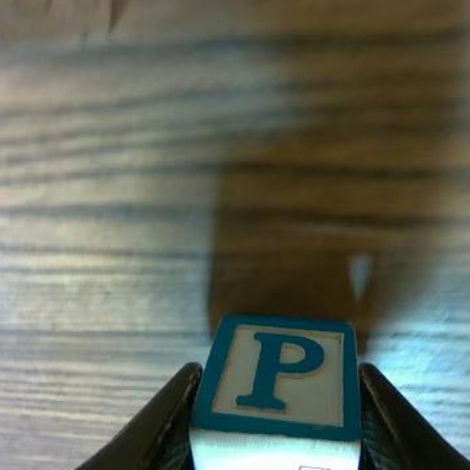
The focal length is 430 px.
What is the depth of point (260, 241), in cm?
9.0
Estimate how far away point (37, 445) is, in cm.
13.9
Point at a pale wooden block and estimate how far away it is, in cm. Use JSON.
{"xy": [276, 410], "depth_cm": 7.6}
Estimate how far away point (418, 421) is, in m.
0.07
